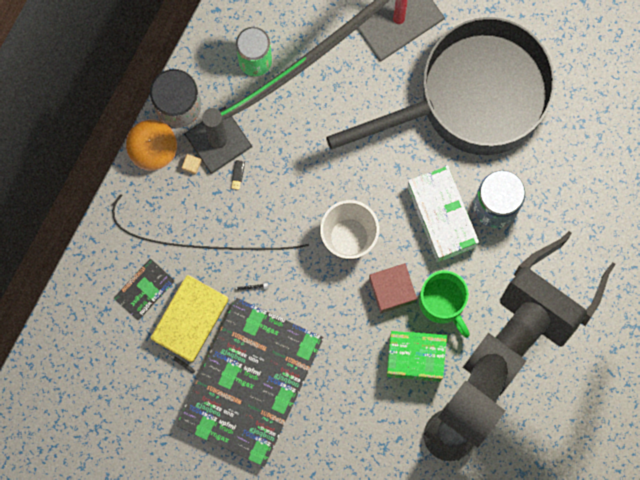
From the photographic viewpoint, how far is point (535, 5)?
12.788ft

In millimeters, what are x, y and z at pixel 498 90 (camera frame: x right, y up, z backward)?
(281, 235, -3877)

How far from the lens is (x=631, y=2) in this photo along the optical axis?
3.898m

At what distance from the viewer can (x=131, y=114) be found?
4662mm

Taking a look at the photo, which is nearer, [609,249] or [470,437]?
[470,437]

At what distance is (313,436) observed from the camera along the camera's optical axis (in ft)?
12.512

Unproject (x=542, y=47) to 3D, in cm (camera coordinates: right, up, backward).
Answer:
(34.1, 29.5, -377.3)

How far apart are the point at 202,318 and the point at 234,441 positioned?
196 mm

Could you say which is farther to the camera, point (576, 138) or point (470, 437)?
point (576, 138)

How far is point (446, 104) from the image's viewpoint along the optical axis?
3874 millimetres

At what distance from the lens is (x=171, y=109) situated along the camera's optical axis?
12.359ft

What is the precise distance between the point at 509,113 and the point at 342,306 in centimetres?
40.2

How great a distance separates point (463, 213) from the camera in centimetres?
378.7

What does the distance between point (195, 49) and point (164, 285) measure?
37.8 cm

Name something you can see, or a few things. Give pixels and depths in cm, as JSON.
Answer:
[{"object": "block", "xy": [191, 164], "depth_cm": 384.5}, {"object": "mug", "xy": [445, 299], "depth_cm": 383.6}]

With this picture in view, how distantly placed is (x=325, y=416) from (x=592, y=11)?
2.516ft

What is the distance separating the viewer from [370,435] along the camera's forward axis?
3.813 metres
